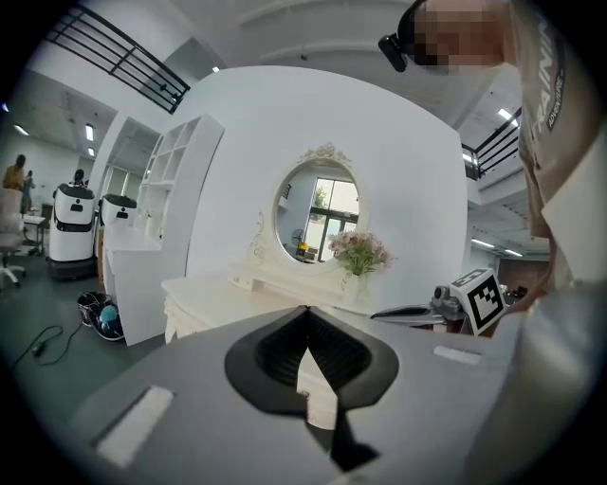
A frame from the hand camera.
For the spot at pixel (257, 269) and the spot at pixel (339, 361), how much farther from the camera is the first (cm)?

70.6 cm.

Range to the spot at pixel (426, 234) (cm)?

61.0 cm.

Estimate the camera's range to the spot at pixel (325, 224). Answer in cm.

74.3 cm.

How far is the spot at pixel (295, 236) from where the picture was taken (cm)?

78.4 cm.

What's the depth of the spot at pixel (341, 124) in this frame (cm)?

73.2 cm.

what depth is the spot at pixel (275, 275) at
Answer in cm.

75.2 cm.

